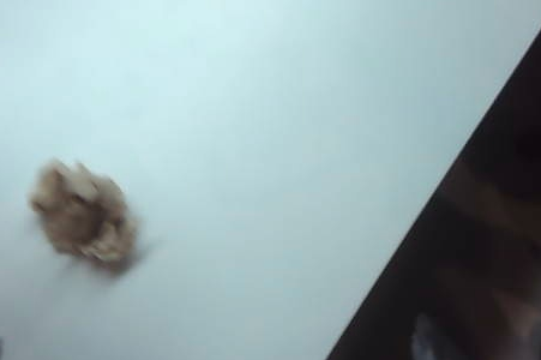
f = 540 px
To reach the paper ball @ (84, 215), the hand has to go left.
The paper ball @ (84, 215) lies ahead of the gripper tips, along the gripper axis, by 167 mm.
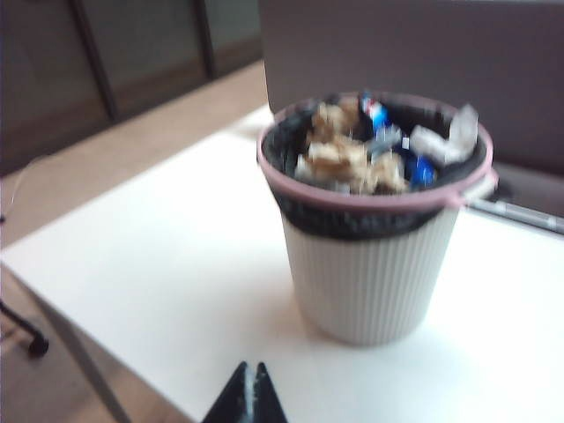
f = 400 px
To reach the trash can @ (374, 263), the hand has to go right.
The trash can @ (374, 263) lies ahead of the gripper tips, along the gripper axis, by 262 mm.
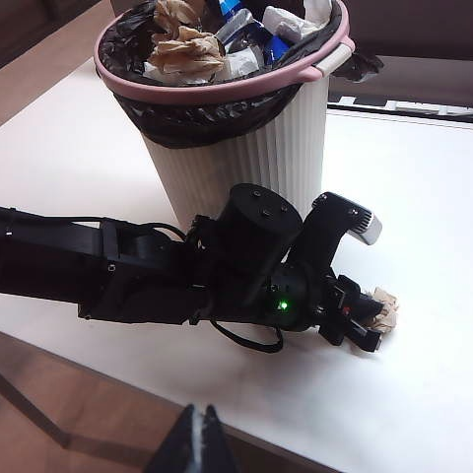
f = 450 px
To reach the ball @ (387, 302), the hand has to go right.
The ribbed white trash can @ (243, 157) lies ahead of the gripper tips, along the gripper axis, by 336 mm.
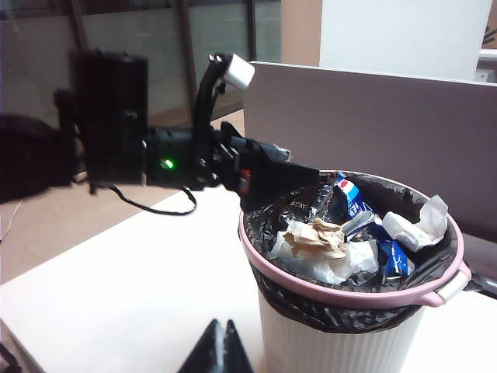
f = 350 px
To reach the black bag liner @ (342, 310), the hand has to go right.
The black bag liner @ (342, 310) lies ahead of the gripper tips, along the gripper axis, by 150 mm.
